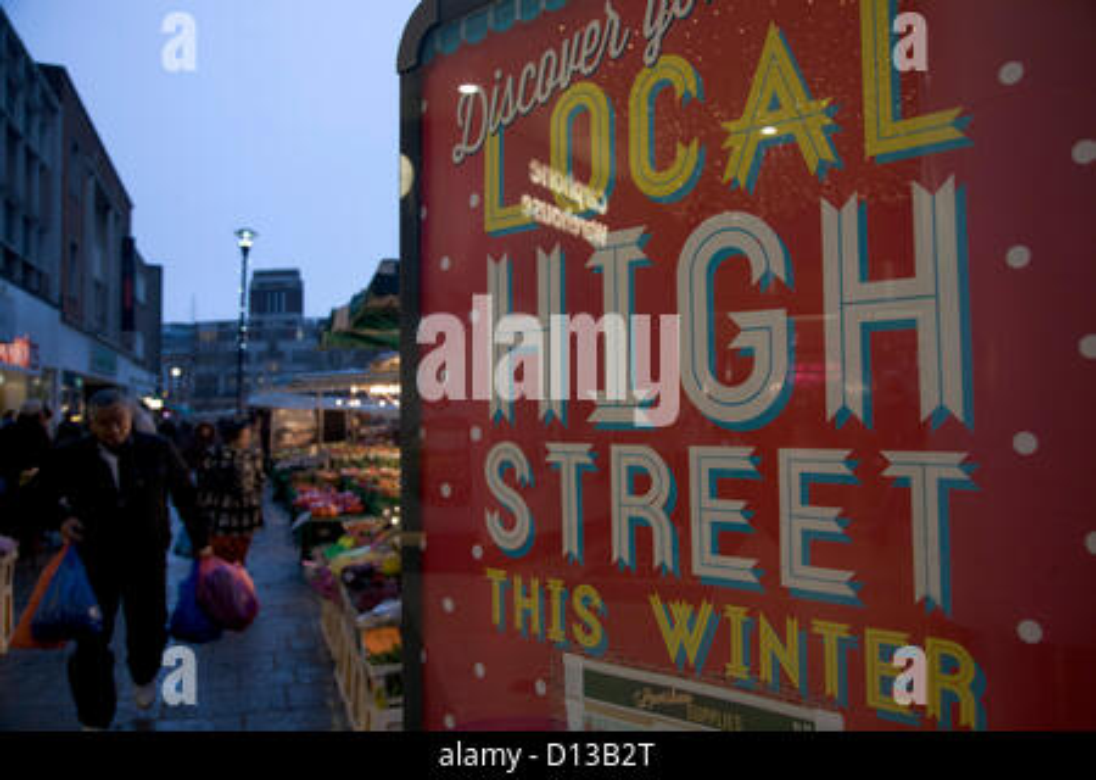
Determine the physical width of the man's dark trousers at pixel (142, 630). Tell me briefly. Close to 0.34 m.
What distance separates the man walking at pixel (120, 544) from the blue plastic shopping bag at pixel (66, 603)? Tell me briefly. Straight line: 0.38 m.
What's the distance from my viewpoint to the blue plastic shopping bag at pixel (66, 603)? Tell me briefly. Looks like 4.25 m.
I'd like to know the width of the man walking at pixel (120, 544). Tell me briefly. About 0.71 m, judging by the image.
What's the overall length of the blue plastic shopping bag at pixel (66, 603)? Tell me briefly. around 0.44 m
Length of the man walking at pixel (120, 544) (longest side)? Tell me briefly. around 1.71 m
Range to the man's dark trousers at pixel (142, 630)? Tell me briefly. I'd say 4.64 m.
